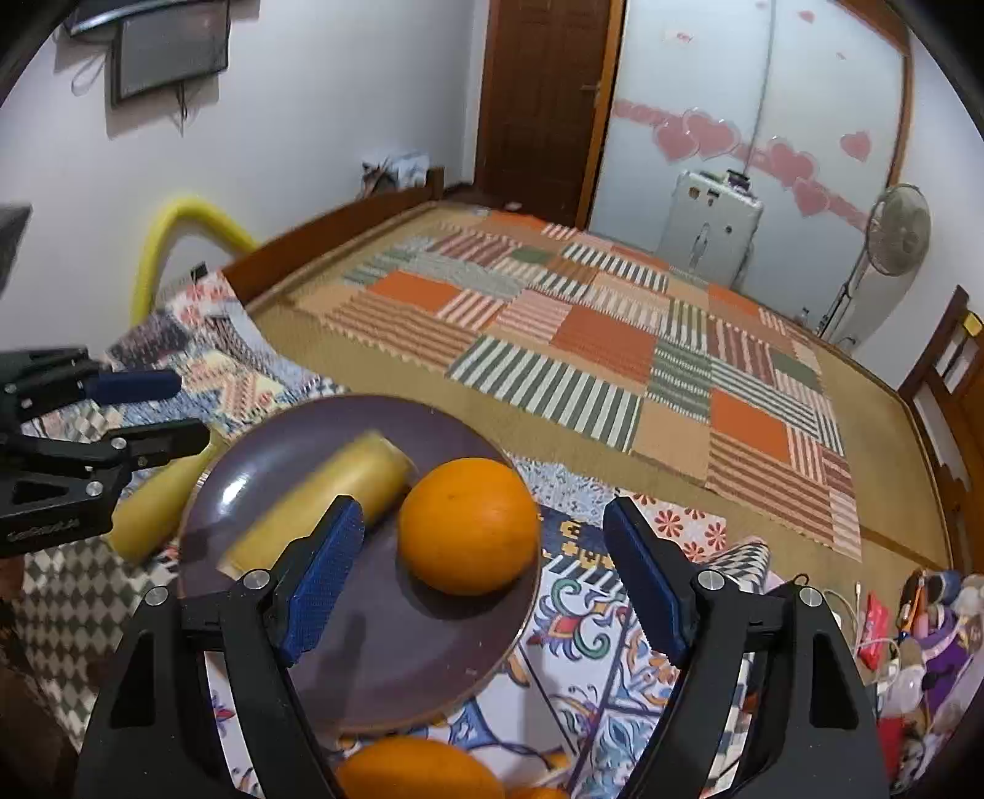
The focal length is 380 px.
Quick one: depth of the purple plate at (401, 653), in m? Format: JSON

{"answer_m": 0.142}

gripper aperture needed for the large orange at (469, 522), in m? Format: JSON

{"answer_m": 0.060}

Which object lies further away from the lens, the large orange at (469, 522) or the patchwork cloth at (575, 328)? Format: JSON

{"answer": "patchwork cloth"}

